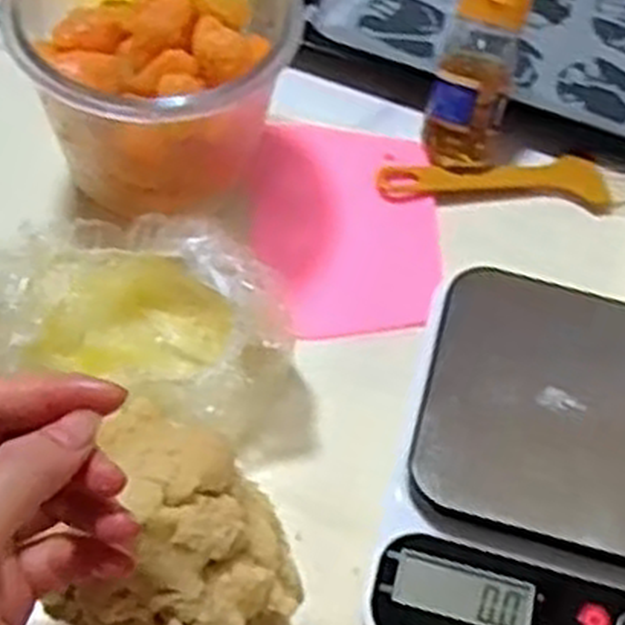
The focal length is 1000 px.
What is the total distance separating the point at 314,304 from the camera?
18.78 inches

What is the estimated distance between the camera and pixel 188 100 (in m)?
0.415

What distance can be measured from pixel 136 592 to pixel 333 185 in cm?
24.0

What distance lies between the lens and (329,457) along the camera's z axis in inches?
17.33

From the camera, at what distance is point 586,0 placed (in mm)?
613

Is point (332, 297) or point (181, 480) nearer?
point (181, 480)

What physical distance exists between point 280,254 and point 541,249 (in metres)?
0.133

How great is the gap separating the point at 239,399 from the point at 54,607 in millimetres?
110

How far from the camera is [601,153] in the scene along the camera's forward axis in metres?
0.548

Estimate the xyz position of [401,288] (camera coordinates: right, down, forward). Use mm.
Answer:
(43, -12, 490)

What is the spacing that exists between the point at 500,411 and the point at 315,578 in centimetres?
10.3

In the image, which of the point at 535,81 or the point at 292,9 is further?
the point at 535,81

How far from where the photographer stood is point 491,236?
51.1 centimetres

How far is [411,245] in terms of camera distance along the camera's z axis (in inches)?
19.81

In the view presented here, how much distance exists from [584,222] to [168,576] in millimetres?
286

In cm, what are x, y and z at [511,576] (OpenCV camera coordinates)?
(7.9, 10.5, 39.5)

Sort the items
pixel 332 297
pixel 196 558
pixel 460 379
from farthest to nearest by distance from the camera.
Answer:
pixel 332 297 → pixel 460 379 → pixel 196 558

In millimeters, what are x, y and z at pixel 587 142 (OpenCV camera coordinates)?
(150, -92, 551)

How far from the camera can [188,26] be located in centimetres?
44.7

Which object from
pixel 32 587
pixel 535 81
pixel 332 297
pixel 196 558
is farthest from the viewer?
pixel 535 81

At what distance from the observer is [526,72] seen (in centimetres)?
57.5

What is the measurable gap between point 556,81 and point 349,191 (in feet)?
0.493

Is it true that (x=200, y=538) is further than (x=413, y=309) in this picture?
No
